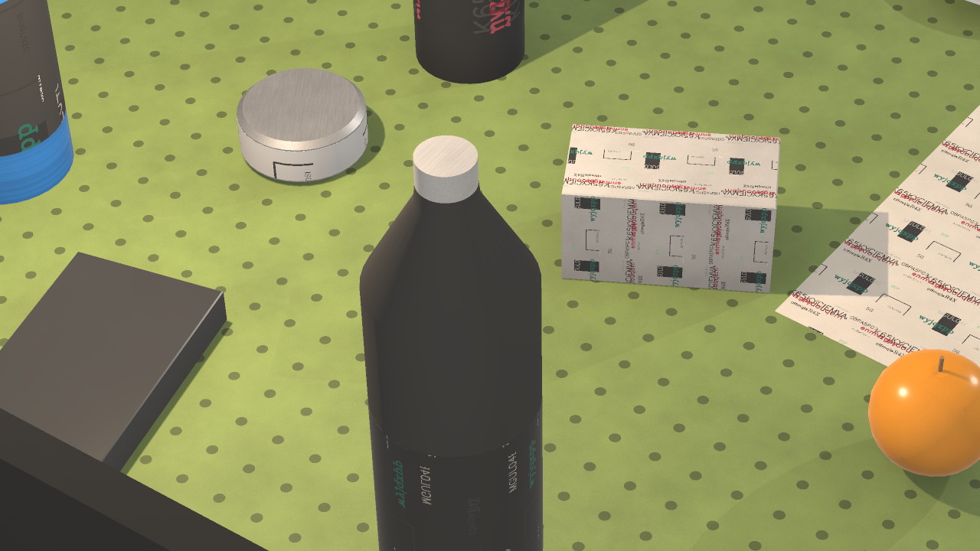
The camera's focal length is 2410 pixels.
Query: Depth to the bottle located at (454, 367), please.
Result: About 1.14 m.
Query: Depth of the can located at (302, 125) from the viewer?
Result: Around 1.57 m.
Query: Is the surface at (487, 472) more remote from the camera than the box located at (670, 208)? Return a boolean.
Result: false
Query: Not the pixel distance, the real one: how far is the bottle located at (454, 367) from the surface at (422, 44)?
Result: Around 0.55 m.
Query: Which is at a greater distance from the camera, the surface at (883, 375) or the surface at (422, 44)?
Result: The surface at (422, 44), by depth.
